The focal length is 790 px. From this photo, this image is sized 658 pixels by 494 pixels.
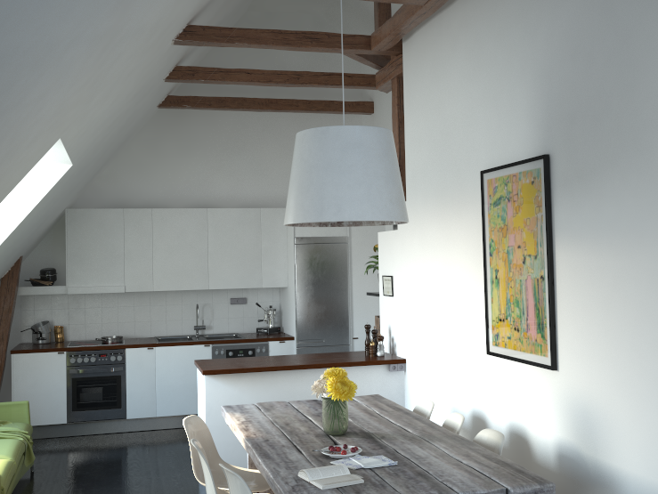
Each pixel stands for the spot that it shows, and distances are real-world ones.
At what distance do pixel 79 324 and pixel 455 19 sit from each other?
18.2ft

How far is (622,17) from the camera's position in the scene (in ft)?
12.0

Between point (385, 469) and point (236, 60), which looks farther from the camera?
point (236, 60)

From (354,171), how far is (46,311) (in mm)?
5815

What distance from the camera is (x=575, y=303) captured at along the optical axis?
4.11 meters

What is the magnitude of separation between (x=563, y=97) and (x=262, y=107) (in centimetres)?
529

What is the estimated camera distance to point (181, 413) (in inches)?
331

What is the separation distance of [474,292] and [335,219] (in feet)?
5.30

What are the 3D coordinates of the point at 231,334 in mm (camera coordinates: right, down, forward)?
(-1143, 1018, 9249)

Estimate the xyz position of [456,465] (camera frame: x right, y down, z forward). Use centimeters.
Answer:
(59, 102, 368)

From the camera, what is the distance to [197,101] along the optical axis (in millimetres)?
8818

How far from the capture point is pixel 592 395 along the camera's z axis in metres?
3.98

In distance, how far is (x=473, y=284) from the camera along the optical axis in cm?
530

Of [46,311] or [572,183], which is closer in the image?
[572,183]

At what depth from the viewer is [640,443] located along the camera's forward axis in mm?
3616

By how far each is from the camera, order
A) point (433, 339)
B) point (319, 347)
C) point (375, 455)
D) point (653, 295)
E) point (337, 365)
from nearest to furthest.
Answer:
1. point (653, 295)
2. point (375, 455)
3. point (433, 339)
4. point (337, 365)
5. point (319, 347)

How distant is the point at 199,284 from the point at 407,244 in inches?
122

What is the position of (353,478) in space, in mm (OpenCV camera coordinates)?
(104, 1001, 3429)

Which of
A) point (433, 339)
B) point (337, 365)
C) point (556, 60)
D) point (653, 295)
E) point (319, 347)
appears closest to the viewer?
point (653, 295)

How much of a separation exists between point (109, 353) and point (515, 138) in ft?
17.1

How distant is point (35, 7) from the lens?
2833 mm

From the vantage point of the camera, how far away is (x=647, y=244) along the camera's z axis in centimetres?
353

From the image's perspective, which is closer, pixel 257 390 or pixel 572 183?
pixel 572 183
